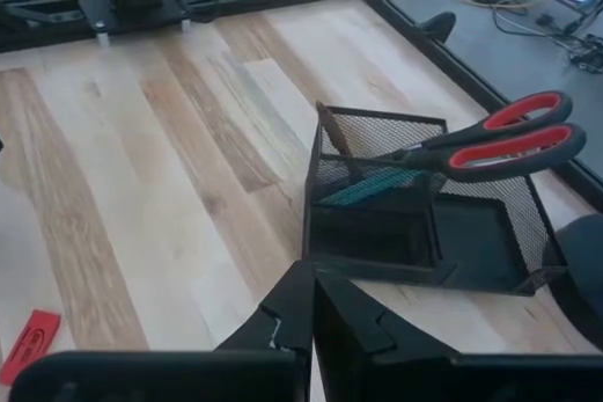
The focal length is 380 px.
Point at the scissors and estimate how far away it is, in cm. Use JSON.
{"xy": [509, 146], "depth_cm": 21.5}
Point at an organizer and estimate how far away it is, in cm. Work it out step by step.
Position in the image: (404, 226)
Opposite edges: (305, 188), (546, 213)
Apparent span = √((546 - 305)² + (213 - 188)²) = 242 px
Physical span ≈ 20.9 cm
Depth = focal length · physical span / apparent span = 380 · 20.9 / 242 = 32.8 cm
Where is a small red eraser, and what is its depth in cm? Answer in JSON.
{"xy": [31, 346], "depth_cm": 25.9}
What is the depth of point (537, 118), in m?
0.21
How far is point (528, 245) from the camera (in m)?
0.34
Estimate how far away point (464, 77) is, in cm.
51.5
